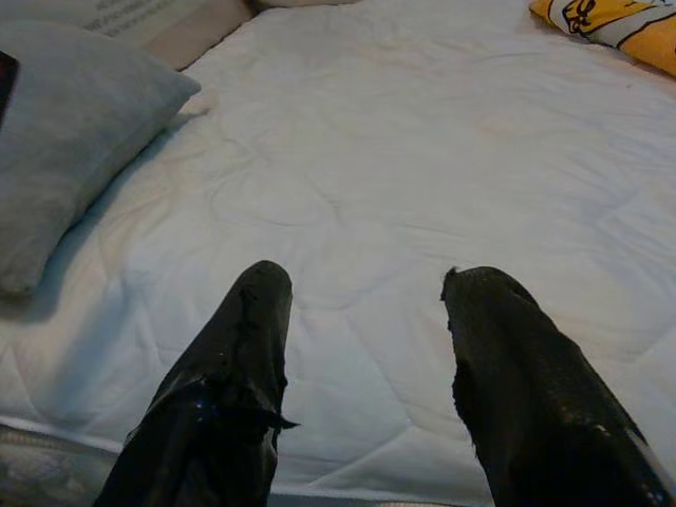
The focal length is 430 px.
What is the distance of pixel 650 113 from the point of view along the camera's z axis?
1.627 ft

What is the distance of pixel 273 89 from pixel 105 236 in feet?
1.329

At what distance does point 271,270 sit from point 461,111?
0.543 meters

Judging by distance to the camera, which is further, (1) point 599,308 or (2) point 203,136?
(2) point 203,136

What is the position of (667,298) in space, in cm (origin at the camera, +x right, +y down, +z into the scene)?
(24.3, 3.5, 31.0)

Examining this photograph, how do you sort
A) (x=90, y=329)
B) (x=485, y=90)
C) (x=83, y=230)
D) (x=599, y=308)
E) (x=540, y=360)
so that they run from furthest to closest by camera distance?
(x=485, y=90) → (x=83, y=230) → (x=90, y=329) → (x=599, y=308) → (x=540, y=360)

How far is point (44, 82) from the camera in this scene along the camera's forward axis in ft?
1.476

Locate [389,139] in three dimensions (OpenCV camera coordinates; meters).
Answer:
(0.067, -0.141, 0.540)

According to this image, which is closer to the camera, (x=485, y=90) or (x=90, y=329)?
(x=90, y=329)

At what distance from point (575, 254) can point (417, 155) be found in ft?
0.706

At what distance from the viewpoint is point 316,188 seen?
1.564ft

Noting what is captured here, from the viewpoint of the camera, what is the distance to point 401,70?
723 mm

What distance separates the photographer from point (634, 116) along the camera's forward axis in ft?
1.632

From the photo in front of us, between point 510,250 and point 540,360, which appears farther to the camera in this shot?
point 510,250

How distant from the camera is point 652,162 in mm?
427

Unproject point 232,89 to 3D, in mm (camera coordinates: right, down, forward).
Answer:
(-186, -289, 757)

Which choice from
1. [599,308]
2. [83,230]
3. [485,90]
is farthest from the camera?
[485,90]

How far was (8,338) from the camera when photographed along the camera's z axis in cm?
38.8

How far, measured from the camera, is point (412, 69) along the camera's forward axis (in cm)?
72.0

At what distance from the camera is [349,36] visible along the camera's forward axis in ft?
2.972

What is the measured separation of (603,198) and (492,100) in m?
0.244

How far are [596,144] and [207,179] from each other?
449 millimetres

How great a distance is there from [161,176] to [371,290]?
334 millimetres
